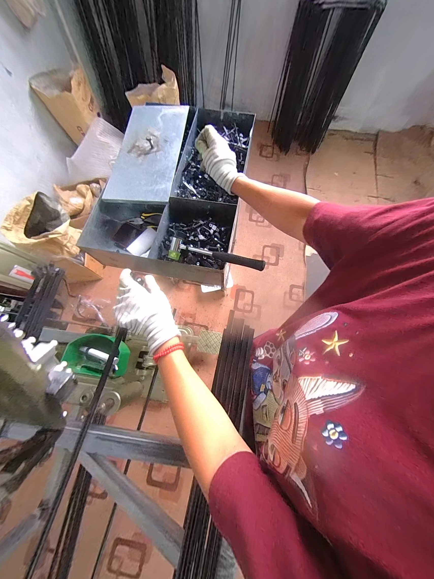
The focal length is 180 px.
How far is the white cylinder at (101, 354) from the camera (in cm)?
46.0
